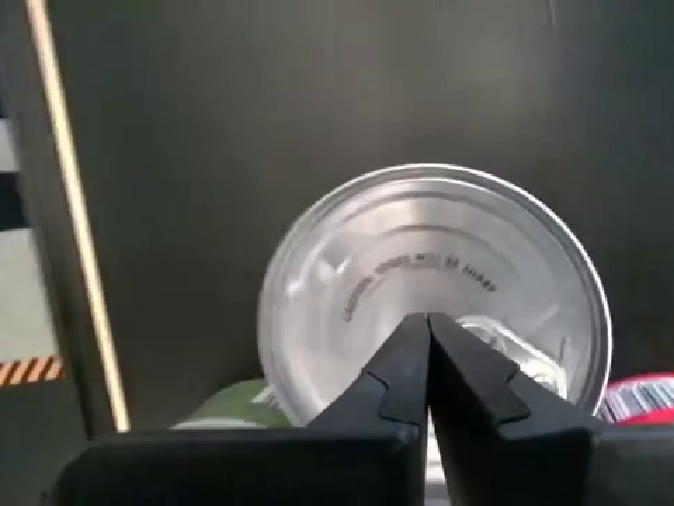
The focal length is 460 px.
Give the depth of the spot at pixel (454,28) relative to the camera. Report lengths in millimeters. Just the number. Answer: 128
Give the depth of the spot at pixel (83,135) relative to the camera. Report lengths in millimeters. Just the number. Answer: 173
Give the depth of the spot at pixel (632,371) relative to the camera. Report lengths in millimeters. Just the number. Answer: 124
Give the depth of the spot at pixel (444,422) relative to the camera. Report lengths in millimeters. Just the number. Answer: 84
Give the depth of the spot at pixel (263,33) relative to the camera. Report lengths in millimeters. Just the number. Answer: 146
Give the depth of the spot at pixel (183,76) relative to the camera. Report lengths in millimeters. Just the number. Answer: 157
